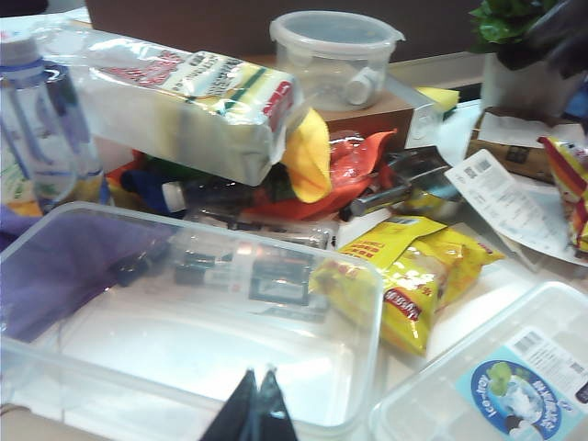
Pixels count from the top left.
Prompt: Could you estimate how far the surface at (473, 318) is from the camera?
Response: about 40.7 centimeters

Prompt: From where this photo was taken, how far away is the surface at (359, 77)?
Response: about 51.6 centimeters

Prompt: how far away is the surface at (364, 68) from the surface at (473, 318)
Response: about 31.1 centimeters

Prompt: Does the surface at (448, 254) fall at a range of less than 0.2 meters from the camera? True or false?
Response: false

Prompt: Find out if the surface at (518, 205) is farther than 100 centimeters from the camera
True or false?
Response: false

